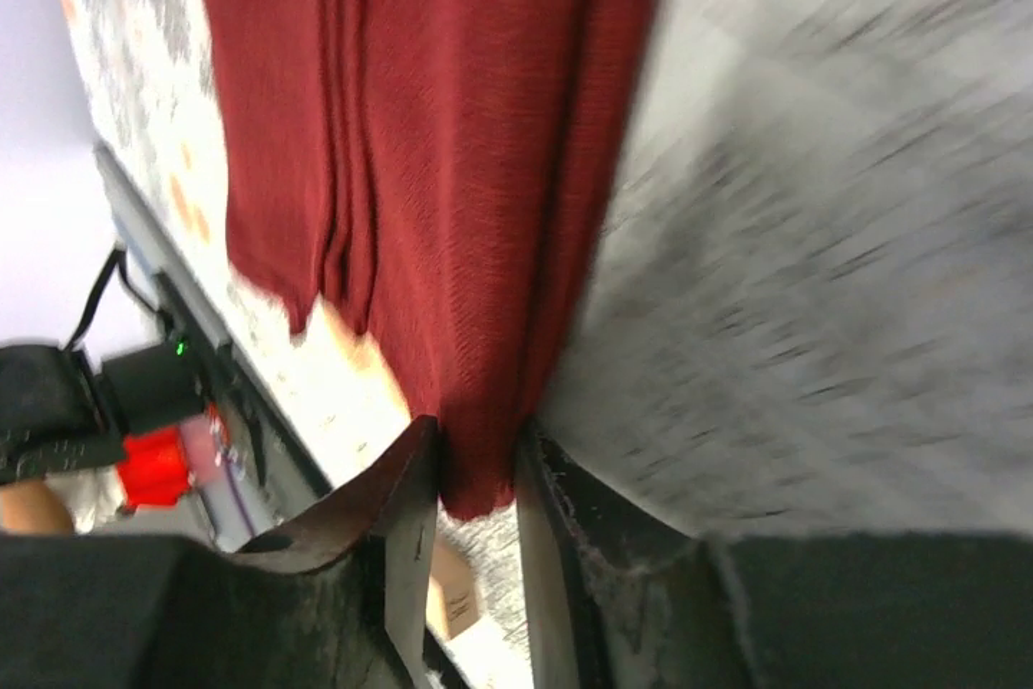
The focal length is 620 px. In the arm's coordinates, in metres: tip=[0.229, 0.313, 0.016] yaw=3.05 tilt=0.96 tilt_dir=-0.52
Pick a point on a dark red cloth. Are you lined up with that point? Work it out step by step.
Dark red cloth: at (425, 114)
Where the gripper would land if lowered vertically: (476, 427)
Gap right in the picture ≈ -0.020 m
Gap up in the picture ≈ 0.069 m
Picture right, in the arm's axes = (cos(yaw), sin(yaw)) = (cos(3.05), sin(3.05)) = (-0.996, 0.091)
Picture up, in the arm's axes = (-sin(yaw), cos(yaw)) = (-0.091, -0.996)
Move = gap right * picture right + gap up * picture up = -0.020 * (-0.996, 0.091) + 0.069 * (-0.091, -0.996) = (0.014, -0.071) m
Goal = tip + move = (0.229, 0.313) + (0.014, -0.071) = (0.243, 0.242) m
Distance to move = sqrt(0.014^2 + (-0.071)^2) = 0.072 m
Lined up (within 0.02 m)? 0.072 >= 0.02, so no
